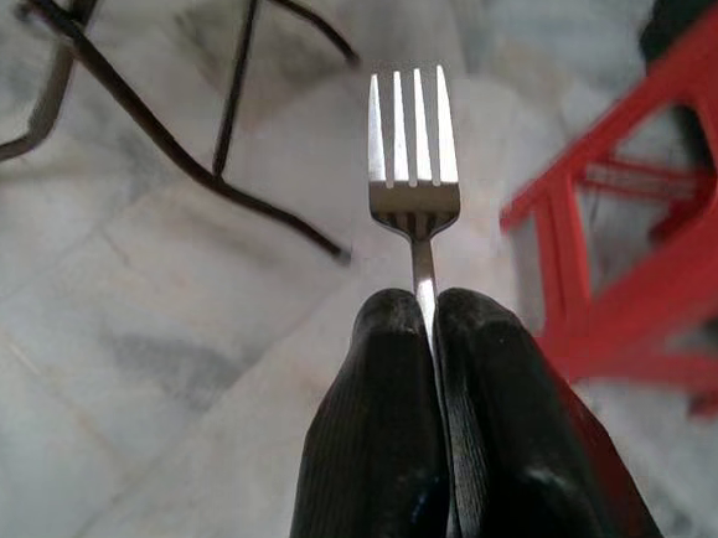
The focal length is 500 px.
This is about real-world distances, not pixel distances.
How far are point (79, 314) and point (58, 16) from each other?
1.342 feet

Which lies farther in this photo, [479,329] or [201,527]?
[201,527]

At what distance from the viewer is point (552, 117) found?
3.472 ft

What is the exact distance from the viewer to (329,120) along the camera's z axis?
93.7 cm

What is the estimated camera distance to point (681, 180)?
827mm

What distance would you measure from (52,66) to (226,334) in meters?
0.398

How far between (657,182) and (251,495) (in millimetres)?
801

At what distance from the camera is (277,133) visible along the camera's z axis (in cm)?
90.3

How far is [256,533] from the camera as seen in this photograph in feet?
2.033

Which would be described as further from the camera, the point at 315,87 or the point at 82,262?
the point at 315,87

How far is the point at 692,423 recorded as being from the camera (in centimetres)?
82.5

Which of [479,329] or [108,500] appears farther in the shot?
[108,500]

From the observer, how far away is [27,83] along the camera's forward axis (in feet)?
2.909

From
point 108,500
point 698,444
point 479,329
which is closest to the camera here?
point 479,329

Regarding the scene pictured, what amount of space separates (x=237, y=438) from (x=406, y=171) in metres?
0.628

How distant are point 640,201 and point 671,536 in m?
0.585

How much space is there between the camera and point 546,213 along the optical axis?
768 millimetres

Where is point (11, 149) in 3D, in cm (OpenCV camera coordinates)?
(-47.0, -16.2, 66.3)

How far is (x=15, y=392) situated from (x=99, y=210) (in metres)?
0.304

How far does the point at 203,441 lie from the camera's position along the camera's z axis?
25.91 inches

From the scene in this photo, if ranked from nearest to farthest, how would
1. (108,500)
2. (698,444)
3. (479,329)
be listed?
(479,329), (108,500), (698,444)

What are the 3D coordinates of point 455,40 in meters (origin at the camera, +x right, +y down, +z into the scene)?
(0.216, -0.512, 1.120)

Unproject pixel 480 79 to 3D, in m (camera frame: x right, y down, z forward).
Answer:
(0.259, -0.405, 1.073)
